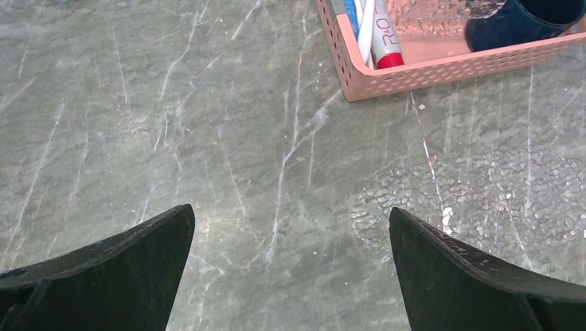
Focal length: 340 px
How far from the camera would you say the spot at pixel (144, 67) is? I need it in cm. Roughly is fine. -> 37 centimeters
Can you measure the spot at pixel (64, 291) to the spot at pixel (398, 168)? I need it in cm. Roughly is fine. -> 35 centimeters
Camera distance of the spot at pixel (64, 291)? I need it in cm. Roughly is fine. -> 7 centimeters
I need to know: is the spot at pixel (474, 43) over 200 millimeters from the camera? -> yep
